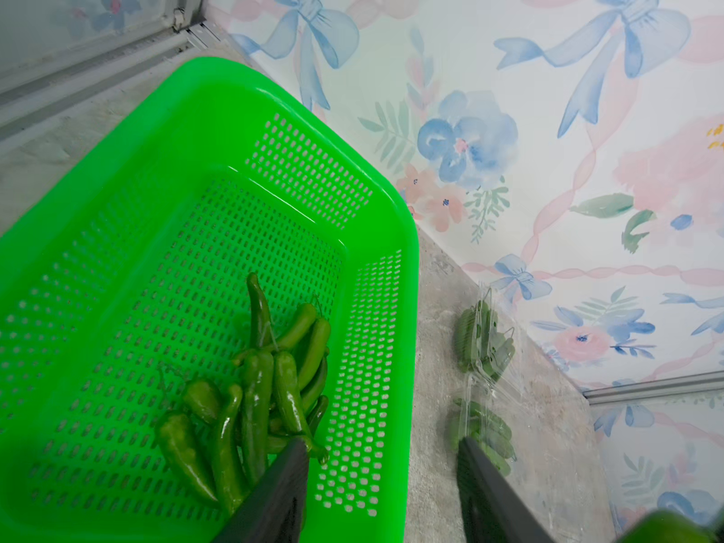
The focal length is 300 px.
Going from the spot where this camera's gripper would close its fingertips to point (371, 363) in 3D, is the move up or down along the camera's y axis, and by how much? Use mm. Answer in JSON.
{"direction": "down", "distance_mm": 33}

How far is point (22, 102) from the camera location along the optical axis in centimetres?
26.7

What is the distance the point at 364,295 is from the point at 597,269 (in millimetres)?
490

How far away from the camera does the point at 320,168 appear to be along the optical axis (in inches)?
13.81

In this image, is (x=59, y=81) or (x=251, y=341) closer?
(x=251, y=341)

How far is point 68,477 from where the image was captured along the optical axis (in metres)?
0.192

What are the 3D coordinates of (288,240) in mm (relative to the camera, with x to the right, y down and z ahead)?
(-84, -34, 362)

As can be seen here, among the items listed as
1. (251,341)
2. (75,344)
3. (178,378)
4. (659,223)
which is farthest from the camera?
(659,223)

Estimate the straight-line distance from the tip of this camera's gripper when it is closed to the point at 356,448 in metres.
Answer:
0.187

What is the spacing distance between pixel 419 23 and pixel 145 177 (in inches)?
14.25

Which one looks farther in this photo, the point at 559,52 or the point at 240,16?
the point at 240,16

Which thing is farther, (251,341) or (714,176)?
(714,176)

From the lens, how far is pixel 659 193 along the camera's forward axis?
436mm

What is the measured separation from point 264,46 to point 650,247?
699 mm

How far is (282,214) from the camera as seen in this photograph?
0.370 metres

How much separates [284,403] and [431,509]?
245mm

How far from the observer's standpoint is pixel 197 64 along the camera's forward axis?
252mm

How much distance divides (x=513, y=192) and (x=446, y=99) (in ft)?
0.605

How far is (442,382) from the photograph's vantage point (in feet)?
1.469

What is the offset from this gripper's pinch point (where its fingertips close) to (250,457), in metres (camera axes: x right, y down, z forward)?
(-0.084, 0.069, 0.120)

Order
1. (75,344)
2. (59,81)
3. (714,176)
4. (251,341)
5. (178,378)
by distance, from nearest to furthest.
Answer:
(75,344), (178,378), (251,341), (59,81), (714,176)

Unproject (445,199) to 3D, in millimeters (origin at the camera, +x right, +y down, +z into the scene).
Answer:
(152, -121, 540)

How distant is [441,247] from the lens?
0.617 m

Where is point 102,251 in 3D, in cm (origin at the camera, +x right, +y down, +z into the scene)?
(-16.5, -1.1, 20.6)

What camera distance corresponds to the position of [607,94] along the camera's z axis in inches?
14.86

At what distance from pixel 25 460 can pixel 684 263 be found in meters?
0.832

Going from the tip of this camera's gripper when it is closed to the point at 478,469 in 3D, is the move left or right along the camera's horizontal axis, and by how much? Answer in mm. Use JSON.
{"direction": "right", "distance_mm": 23}
